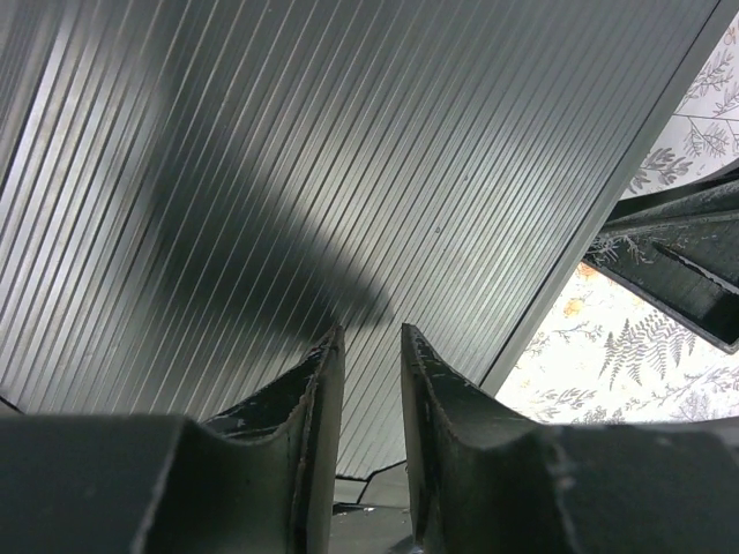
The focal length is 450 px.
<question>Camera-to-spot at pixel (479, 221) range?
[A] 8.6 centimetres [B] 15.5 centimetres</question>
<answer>B</answer>
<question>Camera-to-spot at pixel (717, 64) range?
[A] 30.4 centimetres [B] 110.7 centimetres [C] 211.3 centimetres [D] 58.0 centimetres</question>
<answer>A</answer>
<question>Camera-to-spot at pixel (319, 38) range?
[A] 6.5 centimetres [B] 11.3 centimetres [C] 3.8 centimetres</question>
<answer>B</answer>
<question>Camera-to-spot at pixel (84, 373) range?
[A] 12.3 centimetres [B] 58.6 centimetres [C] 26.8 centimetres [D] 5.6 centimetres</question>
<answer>A</answer>
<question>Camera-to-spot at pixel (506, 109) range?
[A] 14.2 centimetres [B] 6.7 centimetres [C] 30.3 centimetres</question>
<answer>A</answer>
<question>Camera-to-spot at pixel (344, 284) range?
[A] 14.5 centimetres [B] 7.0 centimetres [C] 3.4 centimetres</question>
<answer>A</answer>
